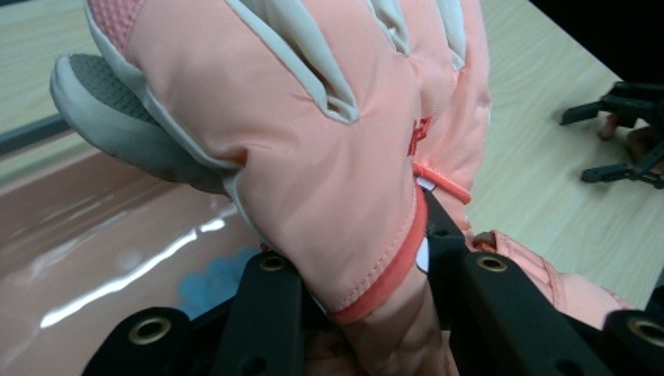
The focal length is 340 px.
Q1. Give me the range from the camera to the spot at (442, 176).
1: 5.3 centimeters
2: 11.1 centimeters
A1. 2

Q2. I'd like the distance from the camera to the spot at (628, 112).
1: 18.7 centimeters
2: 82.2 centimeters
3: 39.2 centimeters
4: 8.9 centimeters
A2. 3

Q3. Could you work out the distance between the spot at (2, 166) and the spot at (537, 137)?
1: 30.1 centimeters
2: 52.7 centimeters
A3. 2

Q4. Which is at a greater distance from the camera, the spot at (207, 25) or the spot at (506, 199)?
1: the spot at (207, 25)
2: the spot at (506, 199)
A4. 2

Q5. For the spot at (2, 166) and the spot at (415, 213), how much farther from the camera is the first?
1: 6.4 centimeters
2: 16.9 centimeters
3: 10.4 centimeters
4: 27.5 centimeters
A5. 2

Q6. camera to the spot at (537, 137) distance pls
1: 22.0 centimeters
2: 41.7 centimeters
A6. 2

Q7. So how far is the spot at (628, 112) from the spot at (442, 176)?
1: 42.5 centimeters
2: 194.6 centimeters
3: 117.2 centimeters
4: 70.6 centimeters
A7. 1

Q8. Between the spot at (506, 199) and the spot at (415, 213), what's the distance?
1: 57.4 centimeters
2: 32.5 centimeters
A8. 2

